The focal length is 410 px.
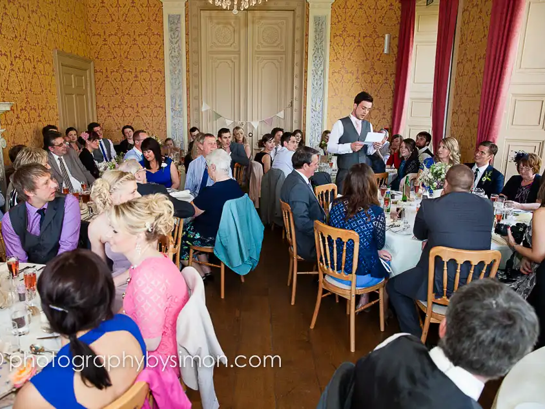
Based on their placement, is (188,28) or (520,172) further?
(188,28)

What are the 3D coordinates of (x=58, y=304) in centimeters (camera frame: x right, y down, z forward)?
(-64, 30, 122)

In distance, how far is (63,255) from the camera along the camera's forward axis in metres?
1.27

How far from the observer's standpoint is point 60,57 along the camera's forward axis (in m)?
7.11

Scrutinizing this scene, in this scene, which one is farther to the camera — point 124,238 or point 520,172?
point 520,172

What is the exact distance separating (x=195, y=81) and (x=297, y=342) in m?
6.88

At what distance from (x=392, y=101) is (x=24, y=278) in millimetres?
8076

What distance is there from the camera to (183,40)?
8.40 meters

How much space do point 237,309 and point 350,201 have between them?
1.43 meters

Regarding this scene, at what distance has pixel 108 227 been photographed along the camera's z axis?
246 centimetres

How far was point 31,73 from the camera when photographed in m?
6.25

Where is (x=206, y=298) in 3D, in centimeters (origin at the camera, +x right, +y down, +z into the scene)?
(-60, 86, 378)

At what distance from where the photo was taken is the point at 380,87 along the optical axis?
28.6 ft

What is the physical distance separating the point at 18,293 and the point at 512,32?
5446mm

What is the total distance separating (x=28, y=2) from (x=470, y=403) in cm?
745

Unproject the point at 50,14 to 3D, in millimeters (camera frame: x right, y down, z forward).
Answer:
(-3730, -3182, 6810)

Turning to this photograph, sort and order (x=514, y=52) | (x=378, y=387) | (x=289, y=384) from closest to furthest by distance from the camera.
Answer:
(x=378, y=387) < (x=289, y=384) < (x=514, y=52)

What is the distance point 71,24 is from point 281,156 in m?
5.08

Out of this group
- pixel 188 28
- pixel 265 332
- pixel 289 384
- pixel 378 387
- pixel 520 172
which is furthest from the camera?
pixel 188 28

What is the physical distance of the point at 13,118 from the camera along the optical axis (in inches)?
227

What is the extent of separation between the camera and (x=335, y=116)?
8.78 meters

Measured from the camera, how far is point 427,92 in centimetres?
804

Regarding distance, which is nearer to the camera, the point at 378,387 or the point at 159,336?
the point at 378,387
